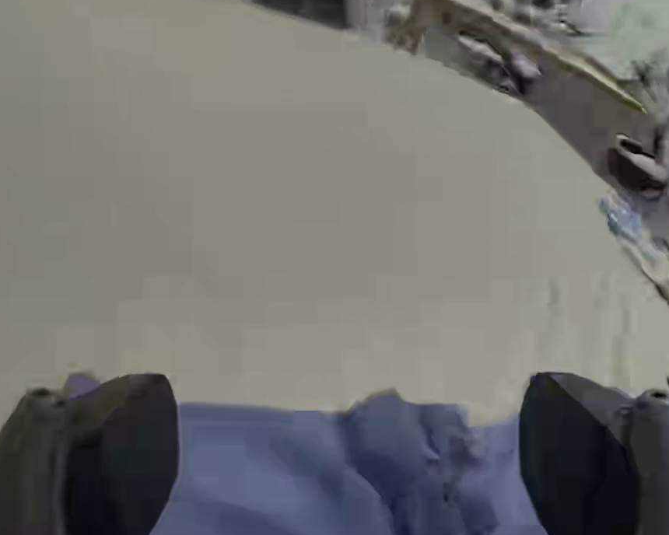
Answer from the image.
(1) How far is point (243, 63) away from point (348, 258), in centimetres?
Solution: Roughly 40.4 centimetres.
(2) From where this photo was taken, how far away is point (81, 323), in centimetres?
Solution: Somewhere near 23.8 centimetres.
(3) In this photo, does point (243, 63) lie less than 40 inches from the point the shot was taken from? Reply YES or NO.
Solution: YES.
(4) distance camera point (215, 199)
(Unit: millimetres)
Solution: 372 millimetres.
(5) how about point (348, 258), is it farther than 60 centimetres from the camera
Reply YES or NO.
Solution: NO.
